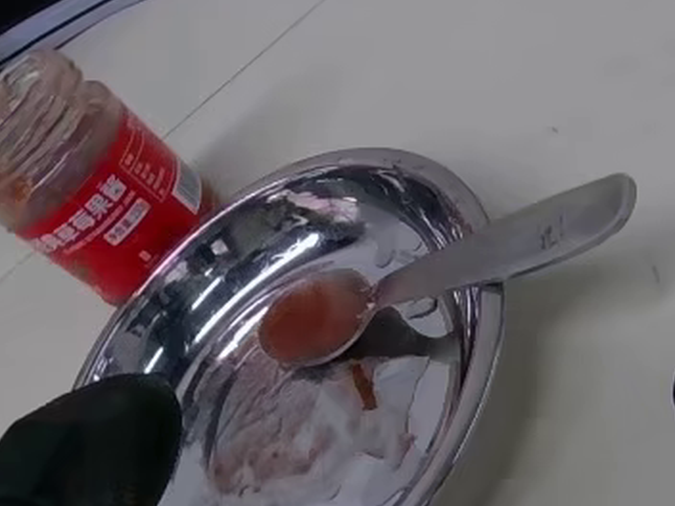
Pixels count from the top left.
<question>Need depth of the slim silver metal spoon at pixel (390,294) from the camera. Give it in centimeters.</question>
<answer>19.2 centimeters.</answer>
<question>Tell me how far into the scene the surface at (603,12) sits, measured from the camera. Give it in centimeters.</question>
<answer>23.7 centimeters.</answer>
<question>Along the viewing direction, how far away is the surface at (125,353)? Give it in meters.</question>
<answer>0.240 meters.</answer>
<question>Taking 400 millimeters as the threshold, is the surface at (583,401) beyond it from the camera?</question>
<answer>No.</answer>
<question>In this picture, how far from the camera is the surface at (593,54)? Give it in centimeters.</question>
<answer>22.7 centimeters.</answer>
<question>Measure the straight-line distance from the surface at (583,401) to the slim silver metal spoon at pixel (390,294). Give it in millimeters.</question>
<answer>56 millimeters.</answer>
